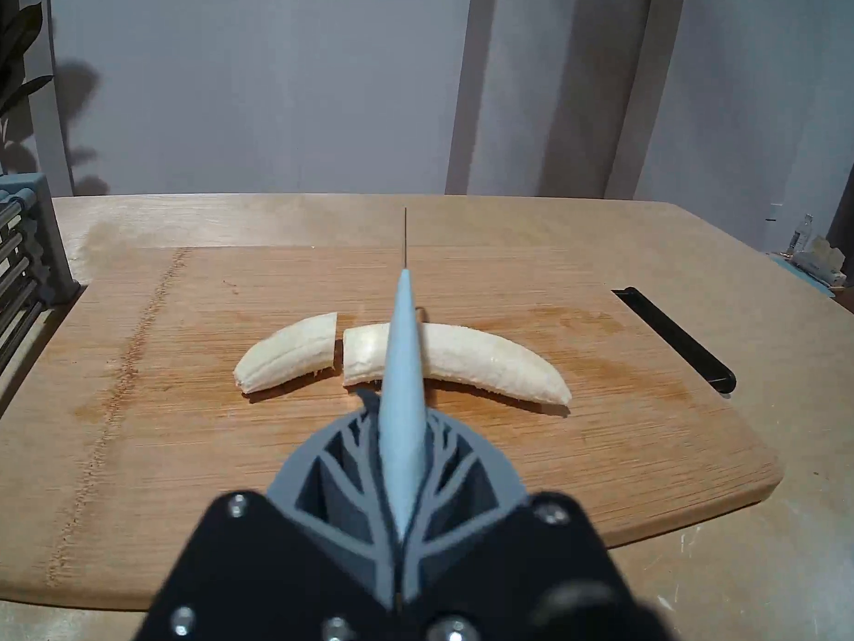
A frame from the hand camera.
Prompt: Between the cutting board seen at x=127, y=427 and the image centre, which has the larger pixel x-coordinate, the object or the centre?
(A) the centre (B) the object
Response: (A) the centre

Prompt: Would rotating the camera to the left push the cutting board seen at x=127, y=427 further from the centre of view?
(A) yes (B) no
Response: (B) no

